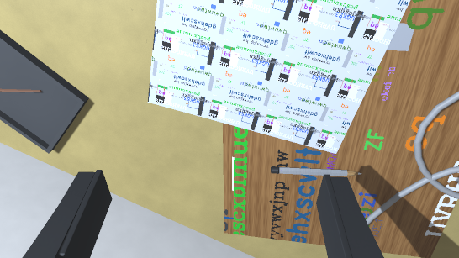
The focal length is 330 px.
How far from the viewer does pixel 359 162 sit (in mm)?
355

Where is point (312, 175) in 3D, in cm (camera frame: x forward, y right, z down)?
(37.4, 9.3, 5.3)

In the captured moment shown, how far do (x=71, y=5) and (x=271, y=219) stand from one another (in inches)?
12.74

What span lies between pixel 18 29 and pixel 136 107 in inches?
5.54

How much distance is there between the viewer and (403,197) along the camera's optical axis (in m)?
0.37

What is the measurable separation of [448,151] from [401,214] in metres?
0.09

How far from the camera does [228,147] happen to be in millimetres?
373

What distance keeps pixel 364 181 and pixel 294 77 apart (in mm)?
145

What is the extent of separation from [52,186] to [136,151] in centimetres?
33.0

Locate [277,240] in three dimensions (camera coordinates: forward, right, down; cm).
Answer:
(43.4, 6.3, 14.7)

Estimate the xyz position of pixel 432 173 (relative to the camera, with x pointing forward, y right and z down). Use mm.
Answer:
(348, 213, 47)

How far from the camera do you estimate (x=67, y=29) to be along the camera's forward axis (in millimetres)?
334

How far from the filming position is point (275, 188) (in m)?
0.39

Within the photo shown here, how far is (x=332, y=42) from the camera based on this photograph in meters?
0.30

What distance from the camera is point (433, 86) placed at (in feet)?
0.99

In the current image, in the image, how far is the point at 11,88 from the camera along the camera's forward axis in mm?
378

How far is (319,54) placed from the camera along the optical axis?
0.30 m

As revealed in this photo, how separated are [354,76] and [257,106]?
9.7 centimetres
